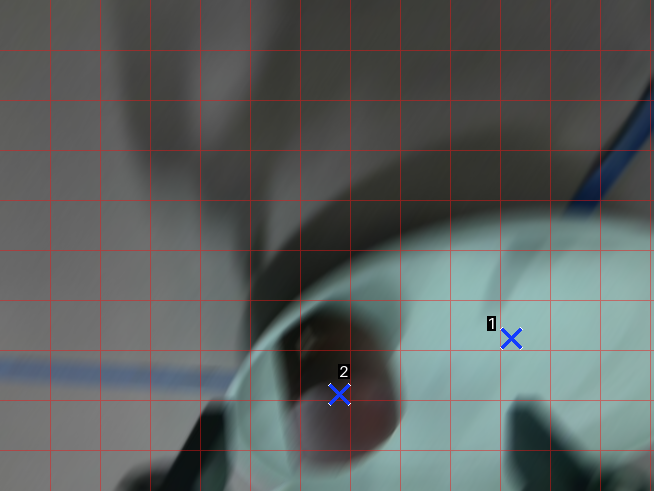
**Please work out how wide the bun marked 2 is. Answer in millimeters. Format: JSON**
{"value_mm": 39}

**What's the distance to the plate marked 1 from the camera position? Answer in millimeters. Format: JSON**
{"value_mm": 193}

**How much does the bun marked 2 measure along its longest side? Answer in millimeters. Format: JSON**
{"value_mm": 58}

